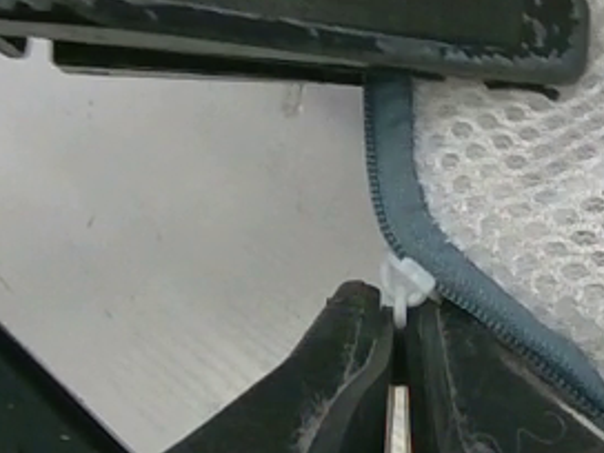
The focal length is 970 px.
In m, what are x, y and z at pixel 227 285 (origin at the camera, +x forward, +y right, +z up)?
(0.282, -0.020, -0.017)

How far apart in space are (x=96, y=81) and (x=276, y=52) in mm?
206

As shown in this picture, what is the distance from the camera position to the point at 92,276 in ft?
0.991

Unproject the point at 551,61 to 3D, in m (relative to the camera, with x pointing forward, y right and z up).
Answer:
(0.140, 0.037, 0.025)

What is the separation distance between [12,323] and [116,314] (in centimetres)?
3.7

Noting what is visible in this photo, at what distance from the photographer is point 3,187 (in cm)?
32.5

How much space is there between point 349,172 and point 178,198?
55mm

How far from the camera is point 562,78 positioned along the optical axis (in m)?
0.141

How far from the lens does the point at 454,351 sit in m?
0.111

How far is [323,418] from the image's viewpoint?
92mm

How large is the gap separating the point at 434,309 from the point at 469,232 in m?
0.016

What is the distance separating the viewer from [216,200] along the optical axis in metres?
0.290

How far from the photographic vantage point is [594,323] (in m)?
0.129

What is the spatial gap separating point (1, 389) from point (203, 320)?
0.070 meters

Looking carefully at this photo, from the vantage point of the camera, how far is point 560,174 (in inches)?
5.45

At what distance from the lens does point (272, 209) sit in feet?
0.925

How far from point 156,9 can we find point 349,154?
0.163 metres

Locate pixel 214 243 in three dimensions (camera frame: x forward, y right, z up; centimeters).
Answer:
(28.7, -2.5, -0.5)
